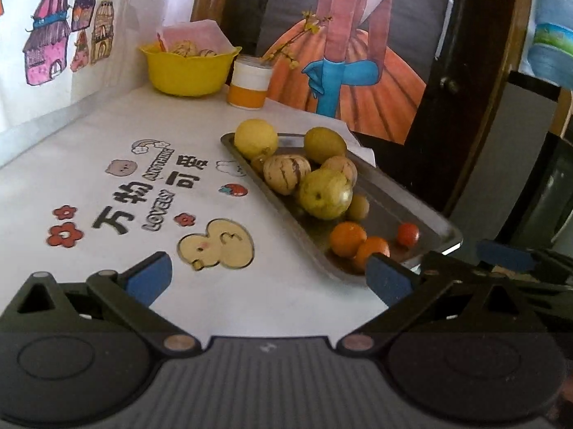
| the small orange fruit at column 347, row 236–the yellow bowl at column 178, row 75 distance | 448 millimeters. |
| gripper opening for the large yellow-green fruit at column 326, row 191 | 51 millimeters. |
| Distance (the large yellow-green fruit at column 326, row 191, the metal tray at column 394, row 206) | 137 millimeters. |
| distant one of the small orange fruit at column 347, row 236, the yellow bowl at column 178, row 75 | The yellow bowl. |
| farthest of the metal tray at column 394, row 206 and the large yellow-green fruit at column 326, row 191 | The metal tray. |
